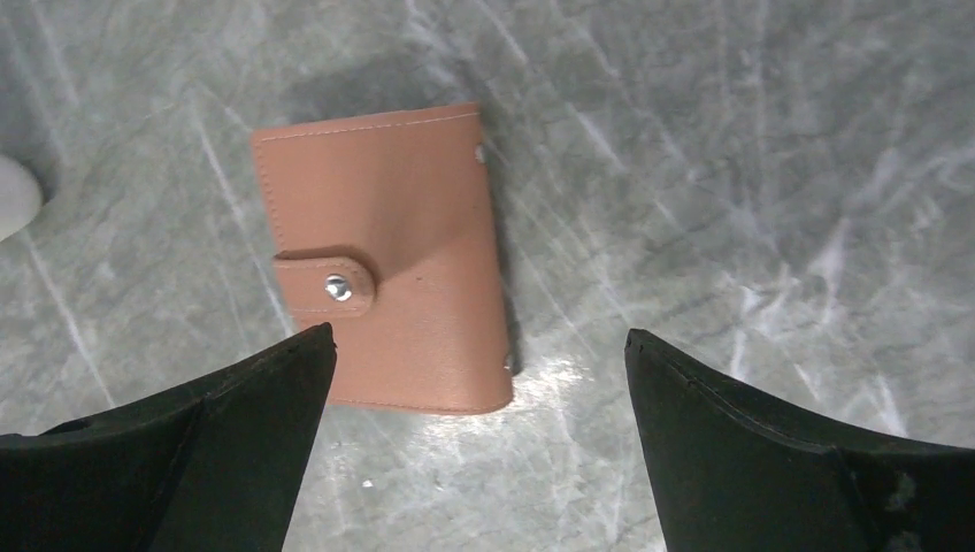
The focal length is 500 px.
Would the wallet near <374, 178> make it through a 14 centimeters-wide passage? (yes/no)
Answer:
Yes.
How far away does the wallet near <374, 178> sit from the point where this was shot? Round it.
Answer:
6 inches.
